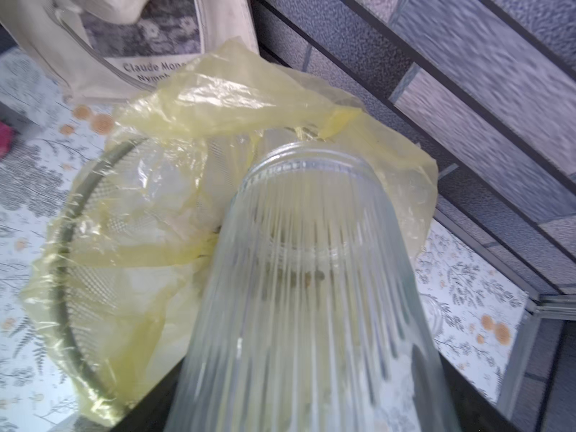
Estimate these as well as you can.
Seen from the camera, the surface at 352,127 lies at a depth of 158 millimeters.
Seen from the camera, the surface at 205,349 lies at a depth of 64 millimeters.
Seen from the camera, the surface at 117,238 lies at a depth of 199 millimeters.
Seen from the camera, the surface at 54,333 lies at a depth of 157 millimeters.
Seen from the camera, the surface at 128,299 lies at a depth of 202 millimeters.
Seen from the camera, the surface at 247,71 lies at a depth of 157 millimeters.
